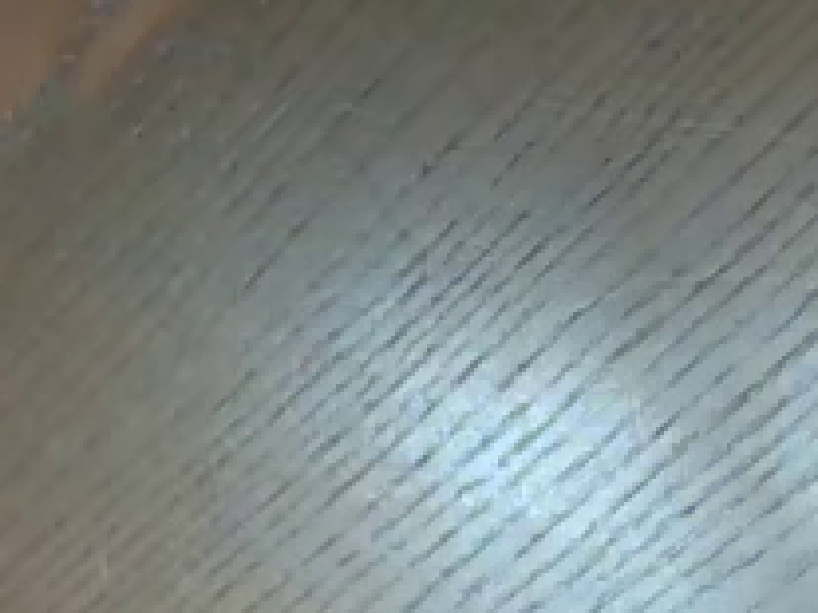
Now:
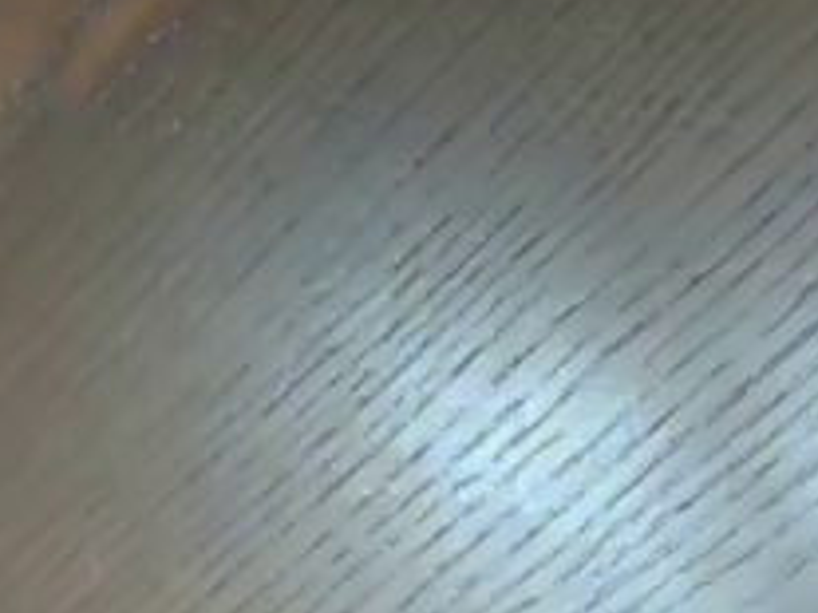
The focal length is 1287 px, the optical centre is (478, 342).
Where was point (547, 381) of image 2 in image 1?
[552, 387]
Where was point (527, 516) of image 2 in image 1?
[532, 520]
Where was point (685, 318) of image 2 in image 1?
[689, 324]
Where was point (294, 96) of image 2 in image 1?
[301, 104]
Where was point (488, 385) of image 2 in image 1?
[493, 391]
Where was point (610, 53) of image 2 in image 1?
[615, 61]
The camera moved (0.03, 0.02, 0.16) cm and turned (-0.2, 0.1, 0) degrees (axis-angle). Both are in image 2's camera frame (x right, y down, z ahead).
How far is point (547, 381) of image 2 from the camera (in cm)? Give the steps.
Same point in image 1: (552, 387)
Lens distortion: small
With the camera's turn undone = (552, 387) rotated by (0.2, -0.1, 0) degrees = (550, 382)
Parallax in x = 550 - 547 = 3 px, too small to triangulate
Depth by eye: about 21.5 cm
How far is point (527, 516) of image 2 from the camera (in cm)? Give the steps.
Same point in image 1: (532, 520)
Lens distortion: small
With the camera's turn undone = (532, 520) rotated by (0.2, -0.1, 0) degrees = (530, 515)
Parallax in x = 530 - 527 = 3 px, too small to triangulate
Depth by eye: about 22.7 cm
